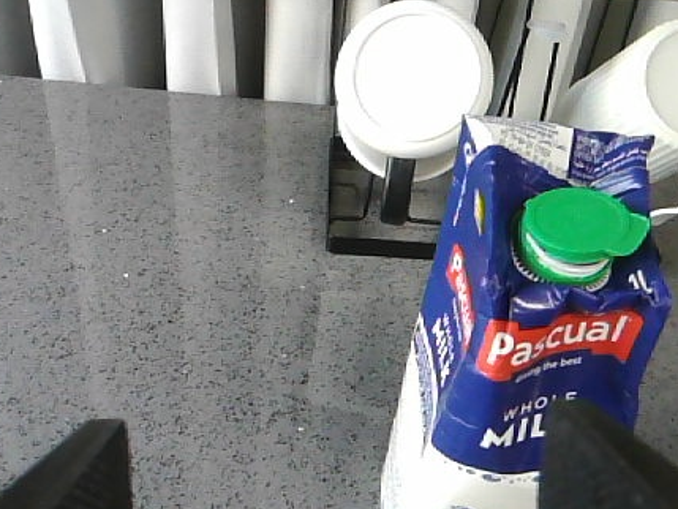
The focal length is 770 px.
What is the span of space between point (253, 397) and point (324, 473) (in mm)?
60

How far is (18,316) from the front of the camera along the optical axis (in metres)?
0.45

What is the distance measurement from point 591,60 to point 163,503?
1.393ft

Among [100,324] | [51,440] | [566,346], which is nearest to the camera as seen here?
[566,346]

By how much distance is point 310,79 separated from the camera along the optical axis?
665mm

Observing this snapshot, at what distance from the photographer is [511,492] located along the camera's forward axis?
26.6 centimetres

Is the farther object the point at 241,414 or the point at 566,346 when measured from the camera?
the point at 241,414

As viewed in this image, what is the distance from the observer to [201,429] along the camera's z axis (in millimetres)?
398

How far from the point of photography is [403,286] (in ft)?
1.63

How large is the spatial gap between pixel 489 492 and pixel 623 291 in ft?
0.29

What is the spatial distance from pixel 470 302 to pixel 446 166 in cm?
24.0

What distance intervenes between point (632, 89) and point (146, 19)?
0.42 meters

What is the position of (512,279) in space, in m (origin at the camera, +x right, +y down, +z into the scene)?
(0.051, 0.007, 0.227)

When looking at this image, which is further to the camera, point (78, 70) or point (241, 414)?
point (78, 70)

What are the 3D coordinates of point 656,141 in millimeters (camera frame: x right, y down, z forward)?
(170, -61, 415)

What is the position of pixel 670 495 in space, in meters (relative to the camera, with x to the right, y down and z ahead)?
(0.035, 0.026, 0.082)

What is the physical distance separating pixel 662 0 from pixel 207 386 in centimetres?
37.7

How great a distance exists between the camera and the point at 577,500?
9.8cm

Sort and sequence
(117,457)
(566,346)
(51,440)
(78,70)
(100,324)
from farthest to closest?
(78,70)
(100,324)
(51,440)
(566,346)
(117,457)

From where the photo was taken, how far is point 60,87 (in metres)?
0.66

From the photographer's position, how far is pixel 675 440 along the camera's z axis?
0.42 meters

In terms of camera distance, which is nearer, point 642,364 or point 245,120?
point 642,364

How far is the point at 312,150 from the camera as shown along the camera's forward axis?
615mm
